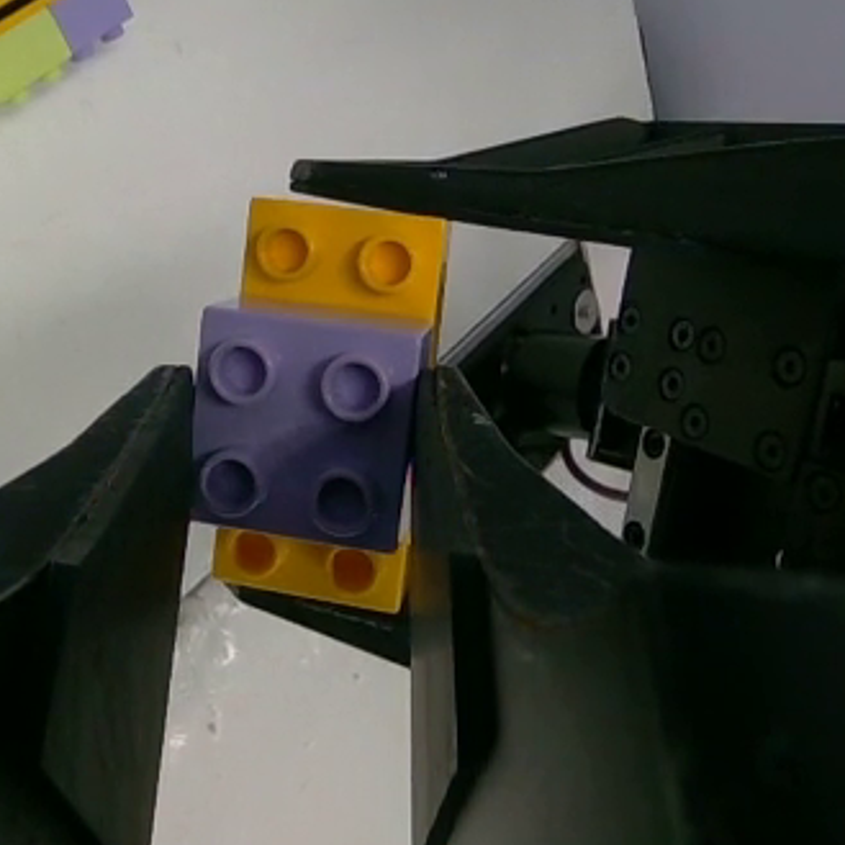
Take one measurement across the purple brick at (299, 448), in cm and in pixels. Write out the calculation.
Physical span ≈ 3.2 cm
Edge pixels: (288, 536), (317, 317)
Span in pixels = √((317 − 288)² + (536 − 317)²) = 221 px
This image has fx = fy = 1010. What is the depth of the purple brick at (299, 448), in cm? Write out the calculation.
Distance = focal length × physical span / span in pixels = 1010 × 3.2 / 221 = 14.6 cm
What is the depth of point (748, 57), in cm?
72.5
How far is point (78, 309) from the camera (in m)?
0.399
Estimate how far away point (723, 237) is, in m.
0.147
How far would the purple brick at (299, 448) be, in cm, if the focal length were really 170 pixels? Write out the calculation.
Distance = focal length × physical span / span in pixels = 170 × 3.2 / 221 = 2.5 cm
